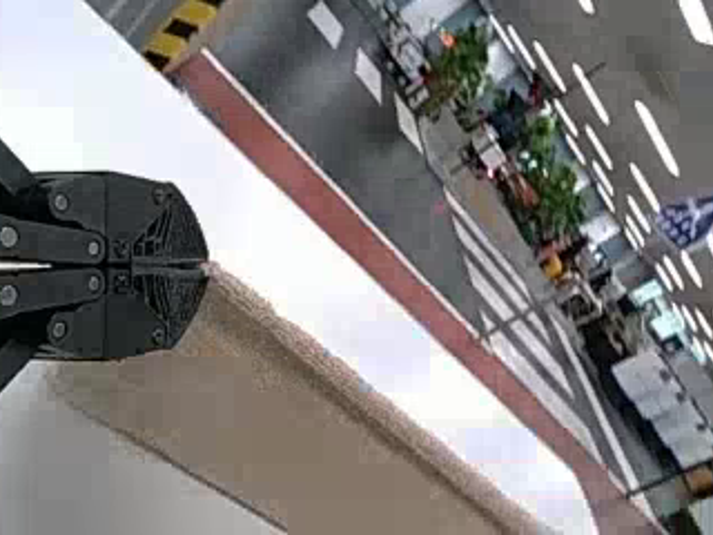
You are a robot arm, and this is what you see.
**Question:** the depth at the spot at pixel column 700, row 331? Reply in plain English.
**Answer:** The distance between the camera and the spot at pixel column 700, row 331 comes out to 26.7 ft.

**Question:** Can you tell how far the spot at pixel column 59, row 400 is from the camera? Reply in plain English.
**Answer:** The distance between the lens and the spot at pixel column 59, row 400 is 0.9 ft.

**Question:** Estimate depth: the spot at pixel column 636, row 70. Reply in plain English.
**Answer:** The distance between the camera and the spot at pixel column 636, row 70 comes out to 17.6 ft.

**Question:** Find the distance between the spot at pixel column 373, row 266 and the camera. Reply in plain English.
**Answer:** The range from the camera to the spot at pixel column 373, row 266 is 10.0 ft.

**Question:** Does the gap between the lens and the spot at pixel column 94, row 105 exceed 0.95 ft? True or false?
**Answer:** True

**Question:** how far away is the spot at pixel column 272, row 168 from the camera in this shot
Reply in plain English.
**Answer:** Measured from the camera, the spot at pixel column 272, row 168 is 8.9 ft away.

